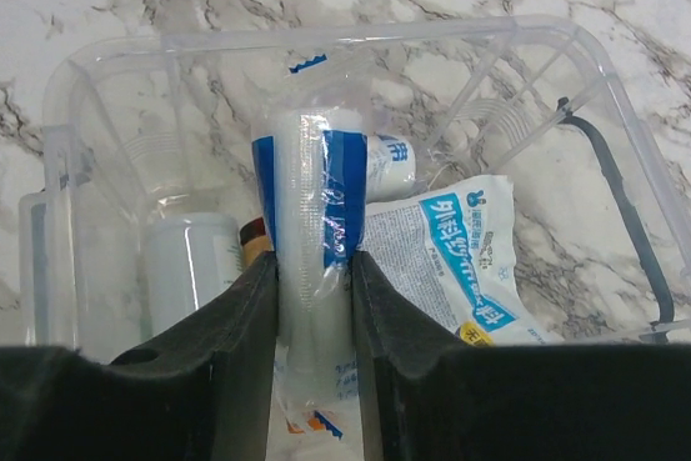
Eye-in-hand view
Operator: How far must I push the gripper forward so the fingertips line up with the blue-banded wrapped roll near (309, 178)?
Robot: 1.0 cm.
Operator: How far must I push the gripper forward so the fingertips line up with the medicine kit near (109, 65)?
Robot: 5.9 cm.
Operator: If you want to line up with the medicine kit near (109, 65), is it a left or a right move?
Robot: Left.
